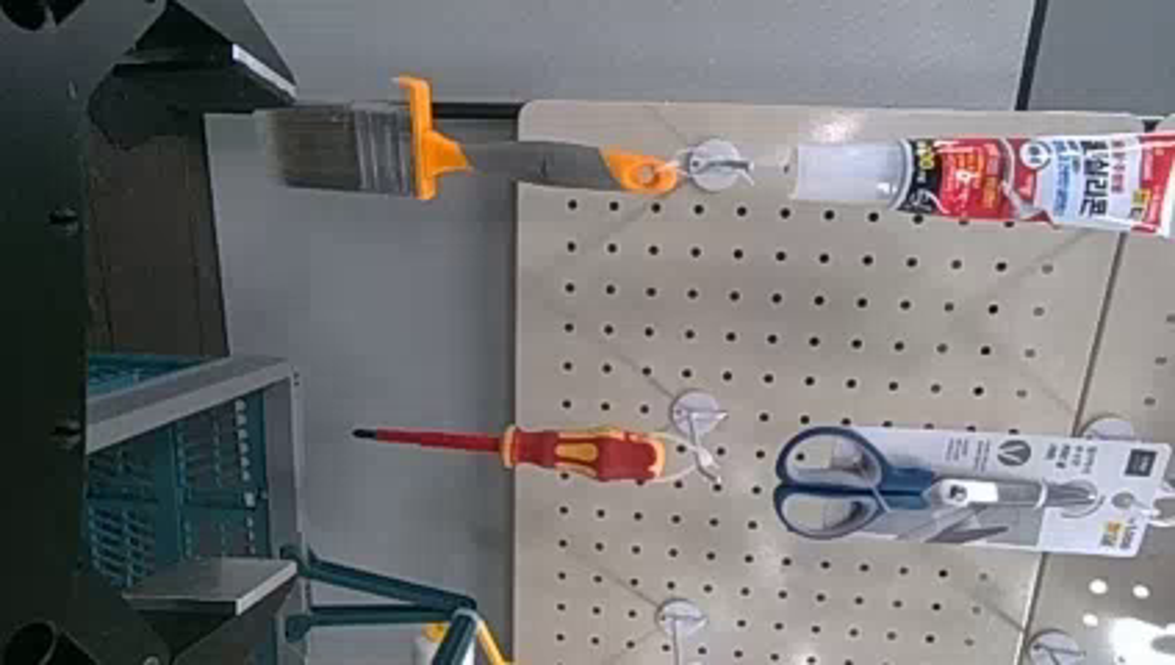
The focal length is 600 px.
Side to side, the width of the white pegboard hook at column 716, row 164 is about 40 mm.
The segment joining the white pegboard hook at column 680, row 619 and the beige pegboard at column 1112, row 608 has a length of 317 mm.
